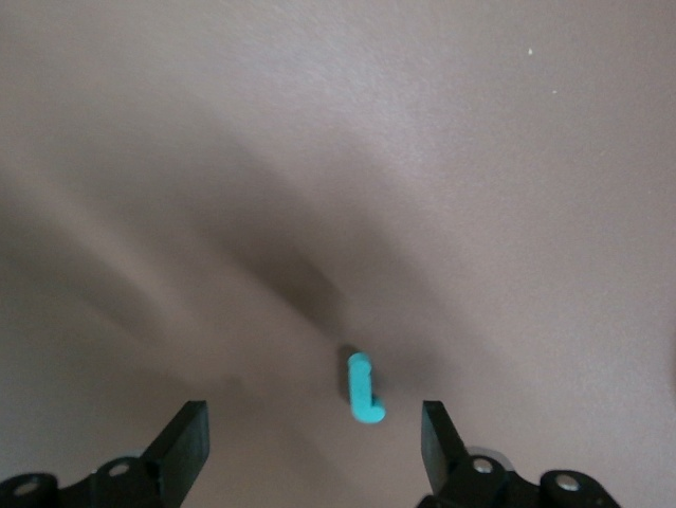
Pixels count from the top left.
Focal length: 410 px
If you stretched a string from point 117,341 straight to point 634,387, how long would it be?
245 millimeters.

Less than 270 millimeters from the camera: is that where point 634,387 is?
Yes.

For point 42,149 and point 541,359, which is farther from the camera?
Point 541,359.

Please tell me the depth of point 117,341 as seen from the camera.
182 millimeters.

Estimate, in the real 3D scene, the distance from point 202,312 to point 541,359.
158 millimeters.

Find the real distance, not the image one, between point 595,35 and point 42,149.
221 millimeters.

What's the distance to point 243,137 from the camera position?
163 millimeters.

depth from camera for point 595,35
158 millimeters.

